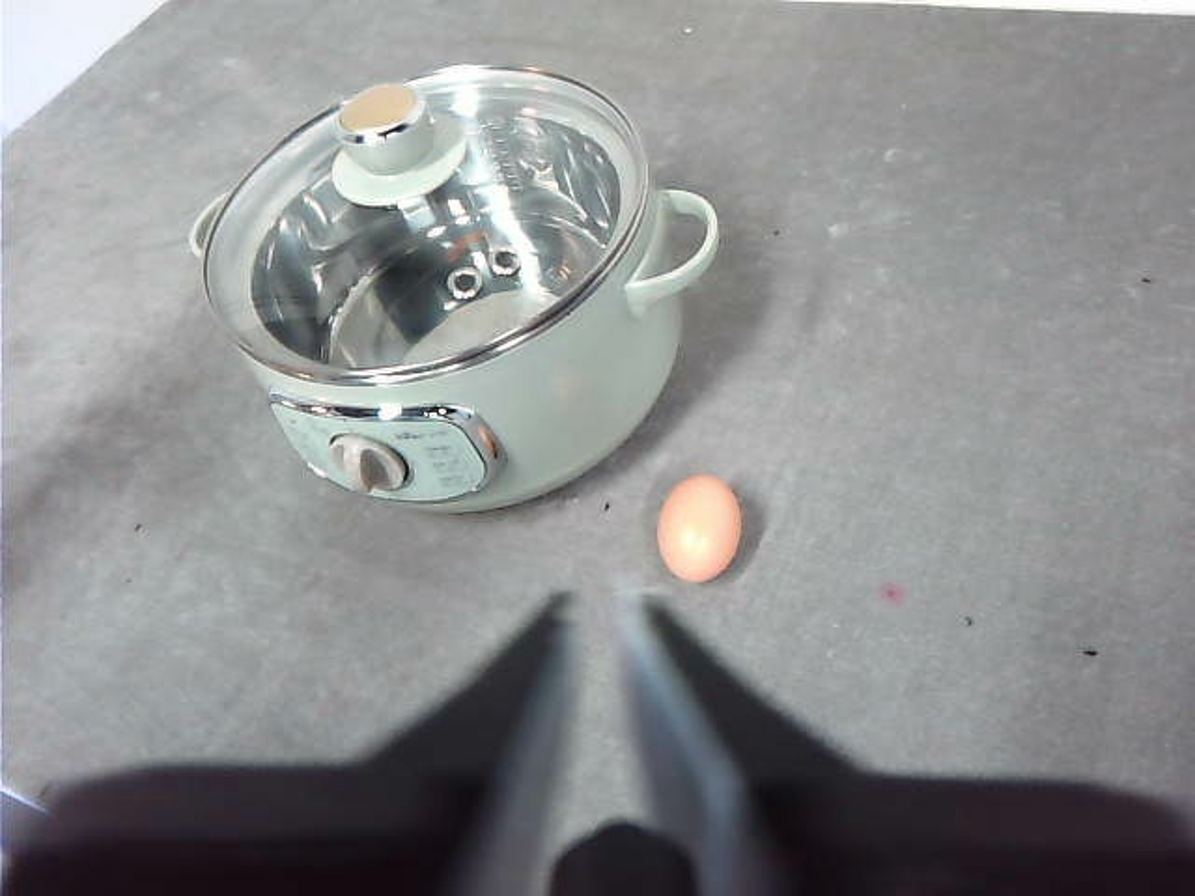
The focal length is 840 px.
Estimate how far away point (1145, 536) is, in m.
0.412
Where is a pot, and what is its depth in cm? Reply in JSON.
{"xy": [441, 280], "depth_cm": 53.7}
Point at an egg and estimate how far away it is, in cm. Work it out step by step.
Position in the image: (699, 531)
Opposite edges: (699, 475), (699, 581)
Size in pixels = 581 - 475 = 106 px
Physical size ≈ 5.5 cm
Distance = focal length · physical size / size in pixels = 840 · 5.5 / 106 = 43.6 cm
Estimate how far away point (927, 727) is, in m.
0.380
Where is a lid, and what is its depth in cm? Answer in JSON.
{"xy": [437, 215], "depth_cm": 51.4}
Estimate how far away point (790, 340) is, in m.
0.521
